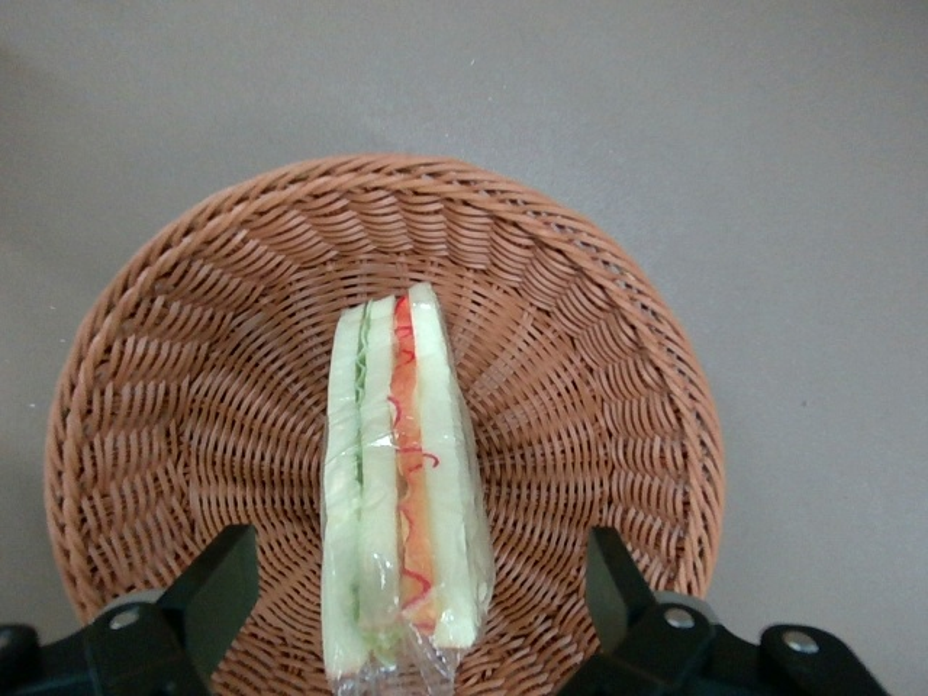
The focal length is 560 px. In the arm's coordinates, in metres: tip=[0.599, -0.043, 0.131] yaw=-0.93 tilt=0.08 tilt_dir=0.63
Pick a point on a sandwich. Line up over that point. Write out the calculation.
Sandwich: at (399, 480)
Spot straight below the gripper: (431, 506)
Offset right in the picture ≈ -0.012 m
Offset up in the picture ≈ 0.006 m
Picture right, in the arm's axes = (cos(yaw), sin(yaw)) = (cos(-0.93), sin(-0.93)) = (0.598, -0.802)
Picture up, in the arm's axes = (-sin(yaw), cos(yaw)) = (0.802, 0.598)
Move = offset right · picture right + offset up · picture up = -0.012 · (0.598, -0.802) + 0.006 · (0.802, 0.598) = (-0.002, 0.013) m
New position = tip + move = (0.599, -0.043) + (-0.002, 0.013) = (0.597, -0.030) m
Length of the move = √((-0.002)² + 0.013²) = 0.013 m
Lined up already (within 0.02 m)? 0.013 < 0.02, so yes
